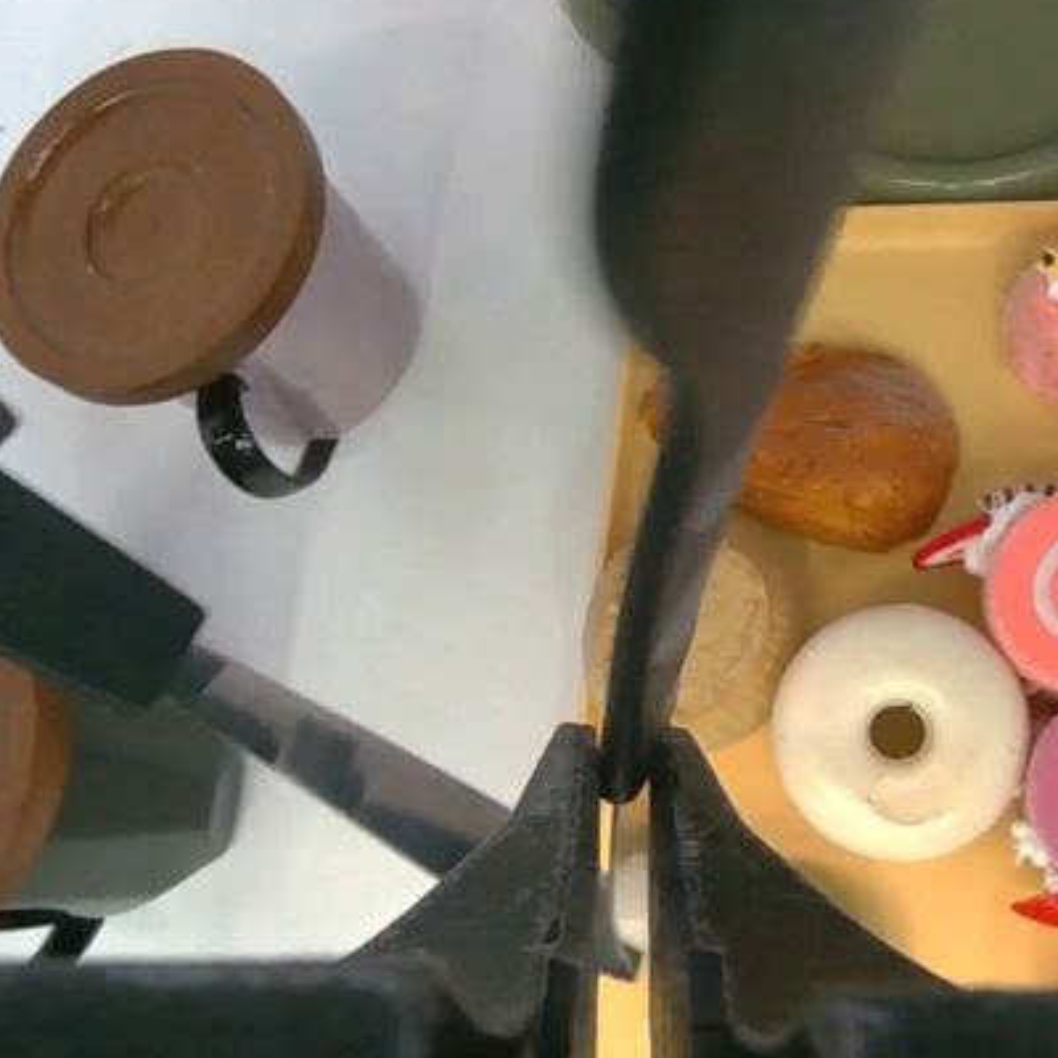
Taking x to grow rightward, would the offset dx = x_centre - x_object for the white donut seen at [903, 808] be negative or positive? Answer: negative
Turning the picture 90 degrees anticlockwise into portrait, which half would hold the white donut, the bottom or top? Answer: top
